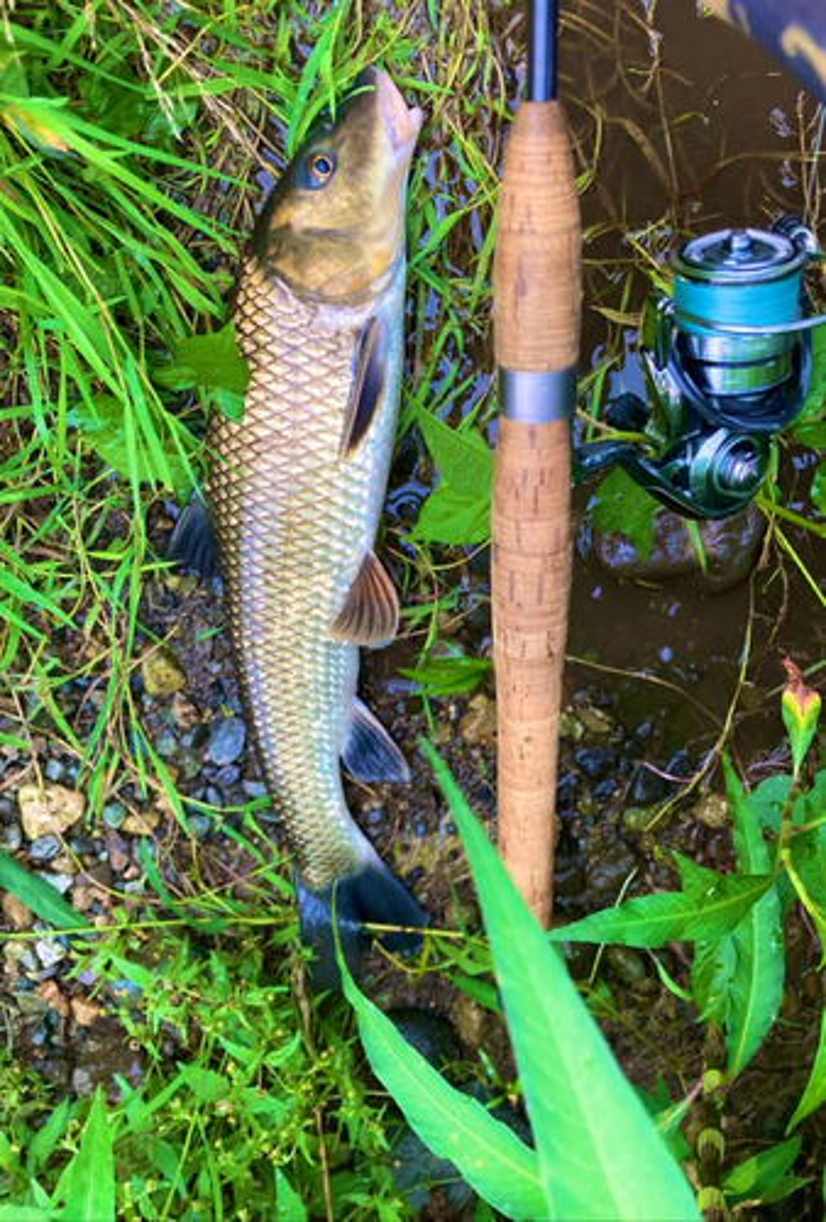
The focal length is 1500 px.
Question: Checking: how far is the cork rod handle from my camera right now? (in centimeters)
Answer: 45.9

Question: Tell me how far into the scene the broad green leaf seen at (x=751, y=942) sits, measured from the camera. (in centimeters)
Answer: 48.0

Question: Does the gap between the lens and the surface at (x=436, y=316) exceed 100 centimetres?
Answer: No

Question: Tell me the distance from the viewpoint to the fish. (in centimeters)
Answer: 54.3

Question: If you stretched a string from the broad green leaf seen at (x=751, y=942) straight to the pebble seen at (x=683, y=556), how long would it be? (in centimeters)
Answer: 16.3

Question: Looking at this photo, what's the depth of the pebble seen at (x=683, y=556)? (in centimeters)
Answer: 58.2

